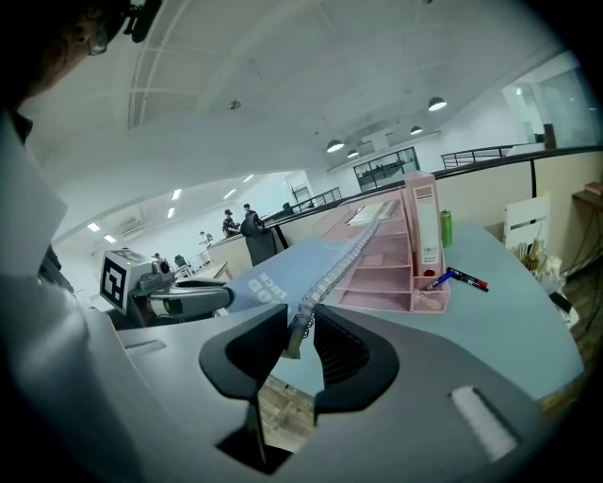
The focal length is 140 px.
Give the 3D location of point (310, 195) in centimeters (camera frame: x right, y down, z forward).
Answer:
(29.0, -151.0, 532.3)

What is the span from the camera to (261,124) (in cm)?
271.2

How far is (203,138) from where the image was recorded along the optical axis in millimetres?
2004

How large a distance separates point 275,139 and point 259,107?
963mm

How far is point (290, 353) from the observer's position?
0.093 m

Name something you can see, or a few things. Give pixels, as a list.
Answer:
- spiral binding [338,268]

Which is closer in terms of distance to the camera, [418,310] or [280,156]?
[418,310]

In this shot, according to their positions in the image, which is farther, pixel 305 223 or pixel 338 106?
pixel 338 106

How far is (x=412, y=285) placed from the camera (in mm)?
278

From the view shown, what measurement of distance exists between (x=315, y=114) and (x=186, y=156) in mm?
3323

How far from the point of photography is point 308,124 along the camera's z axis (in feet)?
11.487

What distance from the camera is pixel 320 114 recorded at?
323.9cm

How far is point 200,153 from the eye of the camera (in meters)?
2.089

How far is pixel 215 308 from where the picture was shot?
0.143 meters

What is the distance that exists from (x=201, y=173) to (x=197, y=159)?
262 mm

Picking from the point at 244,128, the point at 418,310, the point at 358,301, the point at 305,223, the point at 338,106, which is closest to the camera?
the point at 418,310

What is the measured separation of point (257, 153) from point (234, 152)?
61.9cm

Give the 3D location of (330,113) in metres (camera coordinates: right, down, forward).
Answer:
(0.791, -3.508, 3.314)
